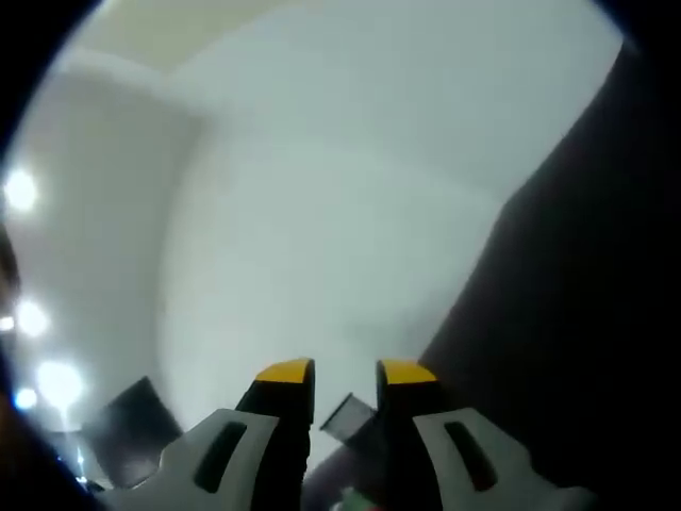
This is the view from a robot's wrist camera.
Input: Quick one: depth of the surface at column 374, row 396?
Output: 623 millimetres
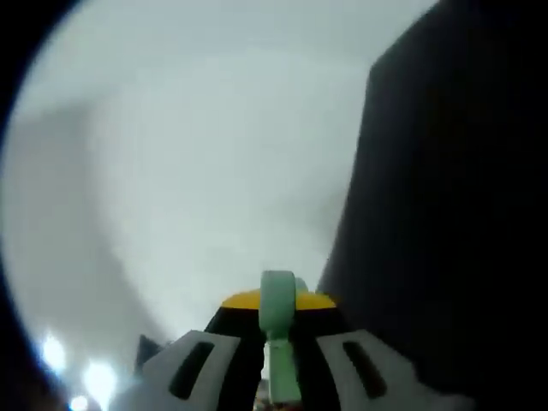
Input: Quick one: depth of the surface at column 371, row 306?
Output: 216 millimetres
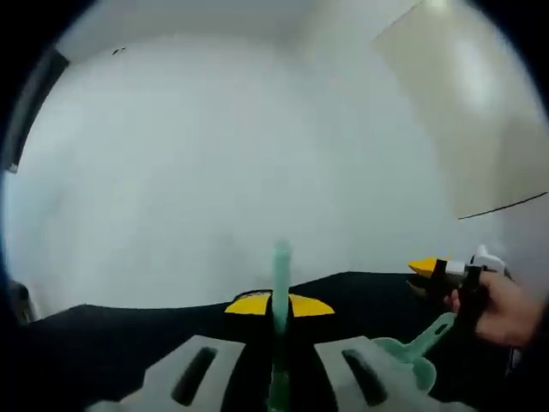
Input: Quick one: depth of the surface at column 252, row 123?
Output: 722 millimetres
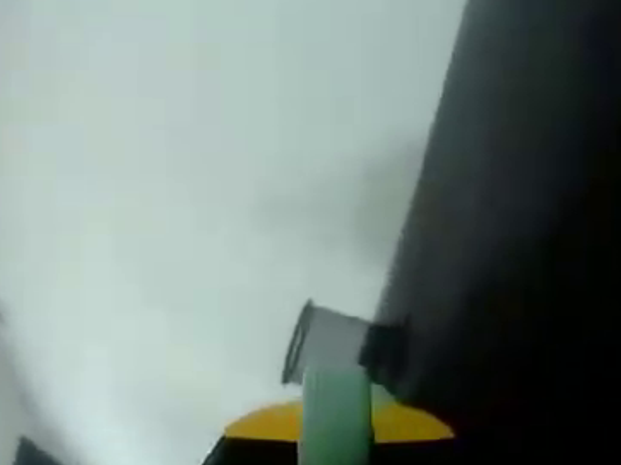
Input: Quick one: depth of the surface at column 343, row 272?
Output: 684 millimetres
